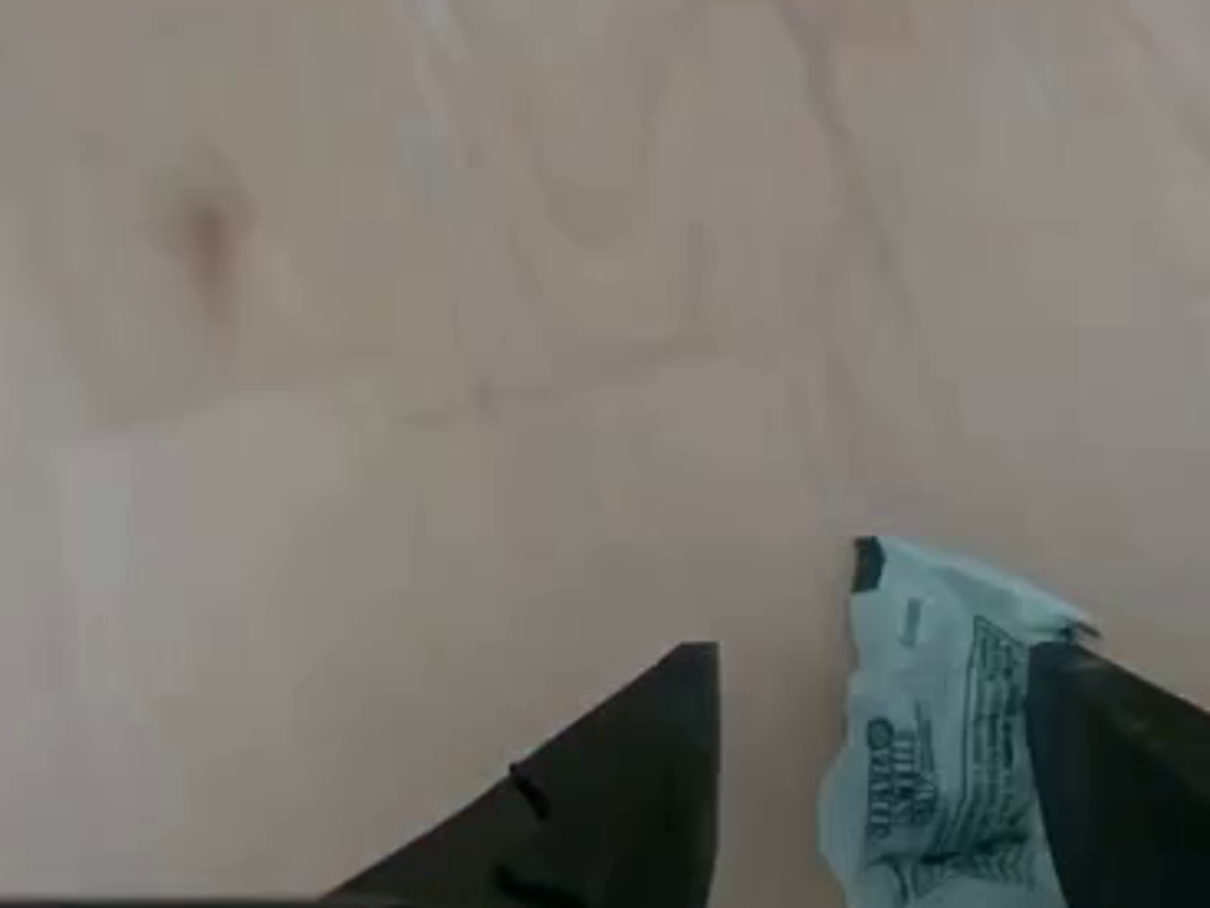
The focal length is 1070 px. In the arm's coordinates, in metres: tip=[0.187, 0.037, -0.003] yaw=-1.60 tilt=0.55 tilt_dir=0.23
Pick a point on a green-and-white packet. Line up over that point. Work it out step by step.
Green-and-white packet: pixel (945, 778)
Spot straight below the gripper: (873, 682)
Gap right in the picture ≈ 0.007 m
Gap up in the picture ≈ -0.010 m
Picture right, in the arm's axes = (cos(yaw), sin(yaw)) = (cos(-1.60), sin(-1.60)) = (-0.029, -1.000)
Picture up, in the arm's axes = (-sin(yaw), cos(yaw)) = (1.000, -0.029)
Move = gap right * picture right + gap up * picture up = 0.007 * (-0.029, -1.000) + (-0.010) * (1.000, -0.029) = (-0.010, -0.007) m
Goal = tip + move = (0.187, 0.037) + (-0.010, -0.007) = (0.177, 0.030) m
Distance to move = sqrt((-0.010)^2 + (-0.007)^2) = 0.012 m
Lined up to begin with (within 0.02 m)? 0.012 < 0.02, so yes
